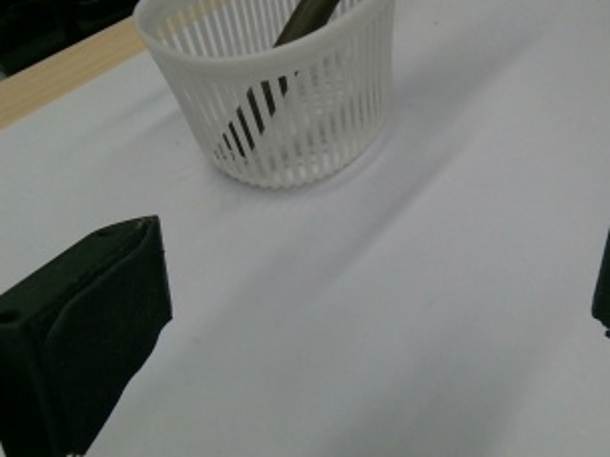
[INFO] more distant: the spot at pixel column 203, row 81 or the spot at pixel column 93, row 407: the spot at pixel column 203, row 81
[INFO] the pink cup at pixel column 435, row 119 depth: not found
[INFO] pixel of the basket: column 277, row 101
